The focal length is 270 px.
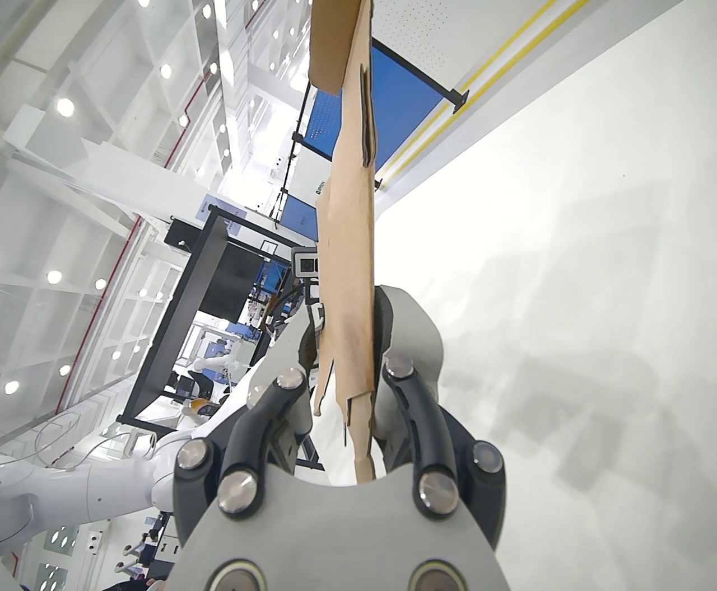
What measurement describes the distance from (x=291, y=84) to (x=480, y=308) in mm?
5809

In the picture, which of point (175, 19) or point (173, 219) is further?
point (175, 19)

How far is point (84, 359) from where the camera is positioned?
411.6 centimetres

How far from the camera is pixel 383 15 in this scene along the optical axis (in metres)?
1.312

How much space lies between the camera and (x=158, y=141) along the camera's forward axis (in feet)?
13.713

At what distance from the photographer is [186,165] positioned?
4447 mm

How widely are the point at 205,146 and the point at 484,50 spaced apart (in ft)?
16.504

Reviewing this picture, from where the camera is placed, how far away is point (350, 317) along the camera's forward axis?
0.118 meters

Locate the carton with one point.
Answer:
(350, 223)

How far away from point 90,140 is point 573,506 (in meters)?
4.981

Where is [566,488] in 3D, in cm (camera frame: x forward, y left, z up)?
(16.3, -13.3, -12.2)

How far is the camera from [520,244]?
0.890ft

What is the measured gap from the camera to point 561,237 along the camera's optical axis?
0.758ft

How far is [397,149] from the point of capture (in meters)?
2.157

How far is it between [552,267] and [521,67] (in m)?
1.566

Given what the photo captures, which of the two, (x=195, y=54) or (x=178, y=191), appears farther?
(x=195, y=54)

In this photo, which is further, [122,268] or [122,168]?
[122,268]

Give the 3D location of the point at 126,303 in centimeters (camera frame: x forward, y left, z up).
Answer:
(466.3, 402.1, -15.5)
